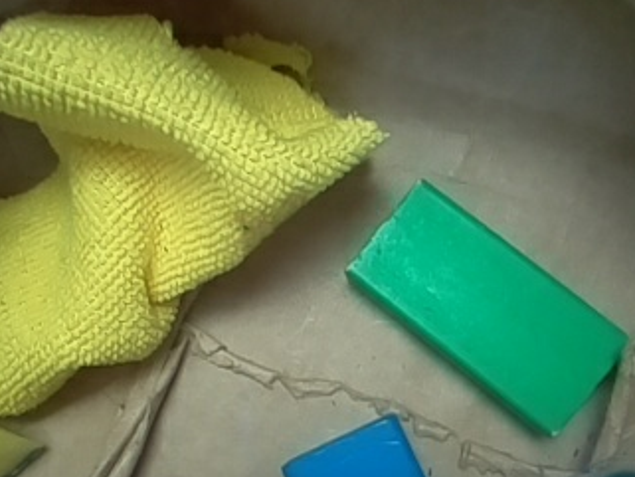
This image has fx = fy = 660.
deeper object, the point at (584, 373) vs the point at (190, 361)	point at (190, 361)
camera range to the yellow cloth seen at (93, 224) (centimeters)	13.6
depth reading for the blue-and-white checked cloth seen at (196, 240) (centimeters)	Not in the image.
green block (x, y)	(479, 305)
